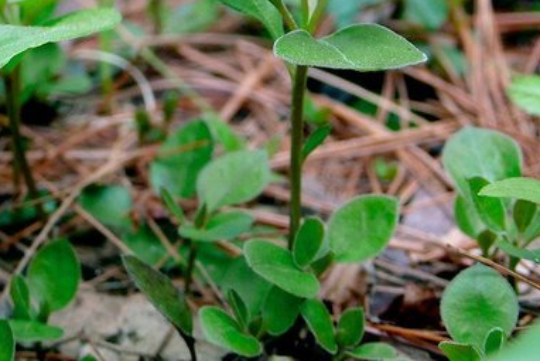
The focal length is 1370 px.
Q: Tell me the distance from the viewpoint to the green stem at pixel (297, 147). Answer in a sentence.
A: The depth of the green stem at pixel (297, 147) is 18 cm.
